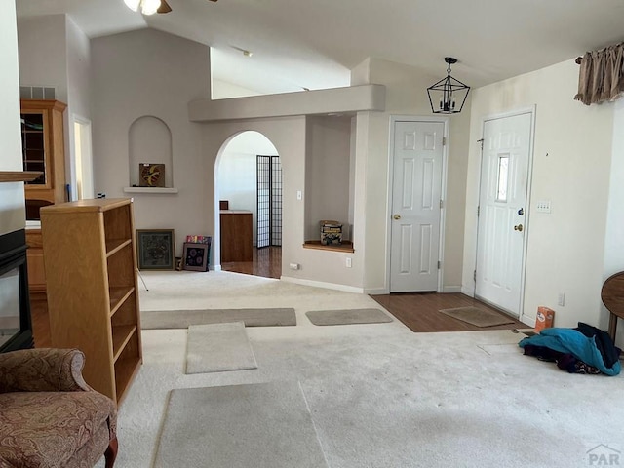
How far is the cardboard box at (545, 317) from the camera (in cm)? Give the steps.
Endpoints: (539, 306), (539, 332)
Physical size ≈ 23.5 cm
Apparent size = 332 - 306 = 26 px
Focal length ≈ 460 px
Depth = focal length × physical size / apparent size = 460 × 23.5 / 26 = 415.8 cm
